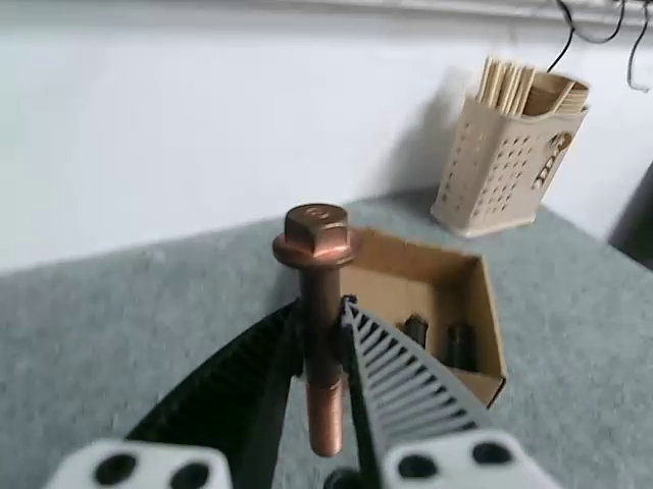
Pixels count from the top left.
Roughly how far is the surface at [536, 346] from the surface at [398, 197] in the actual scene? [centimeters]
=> ~26.6 cm
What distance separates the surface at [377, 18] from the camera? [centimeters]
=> ~45.1 cm
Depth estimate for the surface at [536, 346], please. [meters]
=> ~0.430 m
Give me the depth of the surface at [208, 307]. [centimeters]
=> ~40.4 cm
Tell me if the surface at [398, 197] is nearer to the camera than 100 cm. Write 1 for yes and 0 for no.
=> 1
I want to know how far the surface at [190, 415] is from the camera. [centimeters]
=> ~8.9 cm
